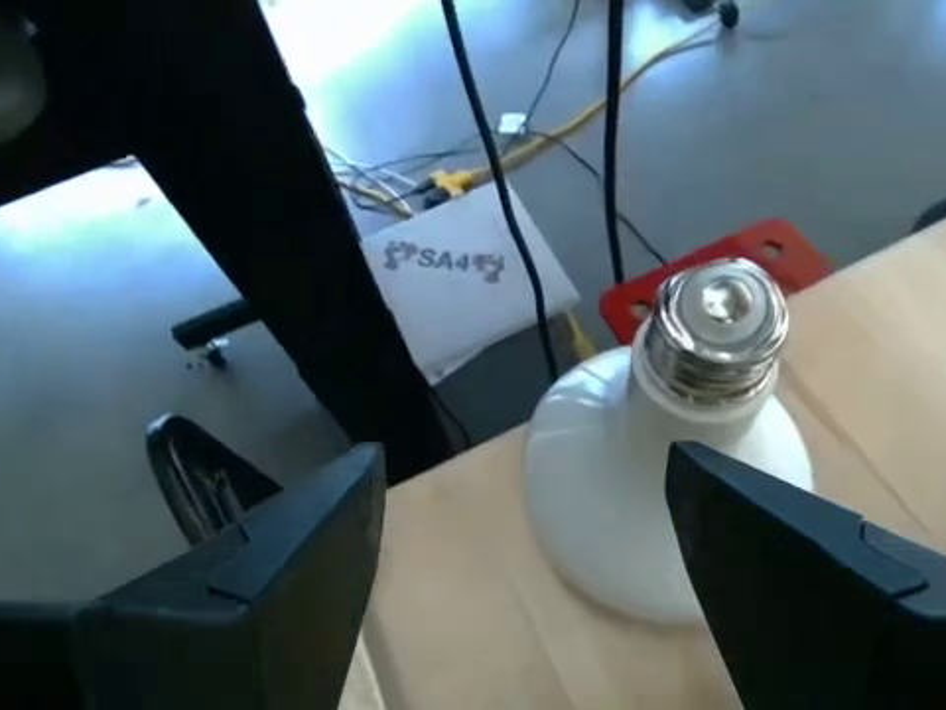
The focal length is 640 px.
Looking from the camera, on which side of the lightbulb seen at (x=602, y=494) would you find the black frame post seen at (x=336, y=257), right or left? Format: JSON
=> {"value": "left"}
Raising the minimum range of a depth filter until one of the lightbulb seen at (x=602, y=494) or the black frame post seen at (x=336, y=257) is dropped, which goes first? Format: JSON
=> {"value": "the lightbulb"}
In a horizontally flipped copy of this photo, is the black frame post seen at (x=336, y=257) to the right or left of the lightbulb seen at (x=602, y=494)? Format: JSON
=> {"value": "right"}
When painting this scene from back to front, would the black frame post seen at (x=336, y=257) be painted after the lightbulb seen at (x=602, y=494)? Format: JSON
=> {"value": "no"}
